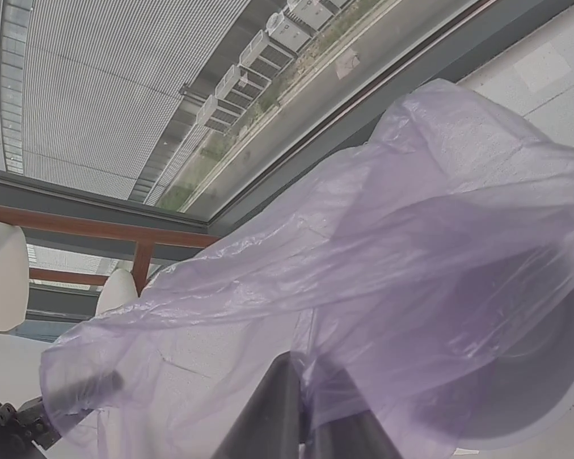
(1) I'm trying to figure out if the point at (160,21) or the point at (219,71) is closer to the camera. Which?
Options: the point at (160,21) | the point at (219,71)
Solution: the point at (160,21)
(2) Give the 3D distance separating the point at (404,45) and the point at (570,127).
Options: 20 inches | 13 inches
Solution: 13 inches
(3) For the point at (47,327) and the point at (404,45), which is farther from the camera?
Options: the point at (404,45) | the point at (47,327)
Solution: the point at (47,327)
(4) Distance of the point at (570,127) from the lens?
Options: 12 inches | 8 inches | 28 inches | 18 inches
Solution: 12 inches
